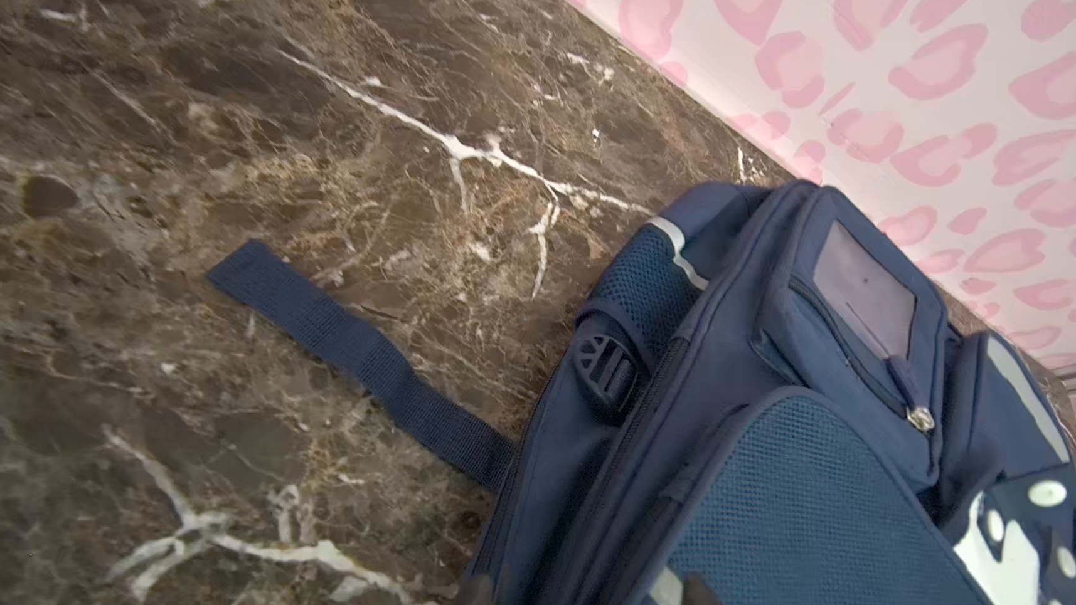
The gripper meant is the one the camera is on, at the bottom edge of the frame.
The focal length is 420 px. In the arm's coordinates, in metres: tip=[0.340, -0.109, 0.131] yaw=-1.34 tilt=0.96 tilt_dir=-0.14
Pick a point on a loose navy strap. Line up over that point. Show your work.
Loose navy strap: at (362, 359)
Spot straight below the gripper: (518, 586)
Gap right in the picture: about -0.055 m
Gap up in the picture: about 0.088 m
Picture right, in the arm's axes = (cos(yaw), sin(yaw)) = (cos(-1.34), sin(-1.34)) = (0.229, -0.973)
Picture up, in the arm's axes = (-sin(yaw), cos(yaw)) = (0.973, 0.229)
Move = gap right * picture right + gap up * picture up = -0.055 * (0.229, -0.973) + 0.088 * (0.973, 0.229) = (0.073, 0.074) m
Target = tip + move = (0.340, -0.109) + (0.073, 0.074) = (0.413, -0.035) m
Length of the move = sqrt(0.073^2 + 0.074^2) = 0.104 m
Lined up already (within 0.02 m)? 0.104 >= 0.02, so no
